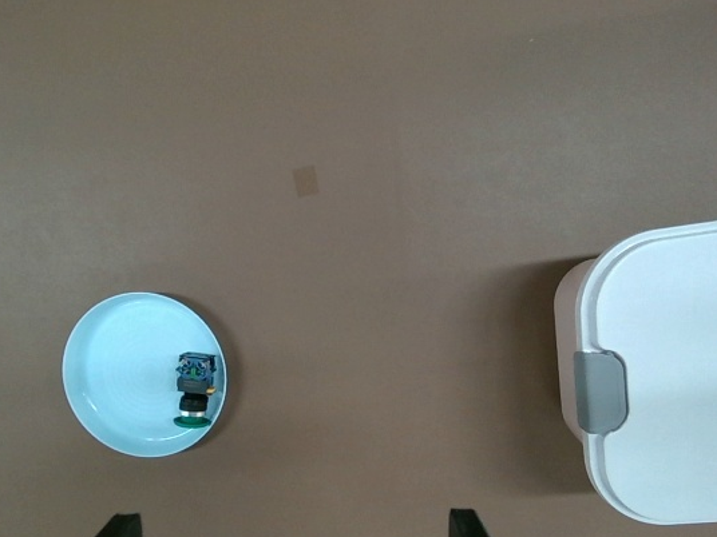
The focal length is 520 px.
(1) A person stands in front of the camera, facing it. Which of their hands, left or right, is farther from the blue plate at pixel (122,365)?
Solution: Left.
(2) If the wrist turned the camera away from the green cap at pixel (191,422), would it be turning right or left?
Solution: Right.
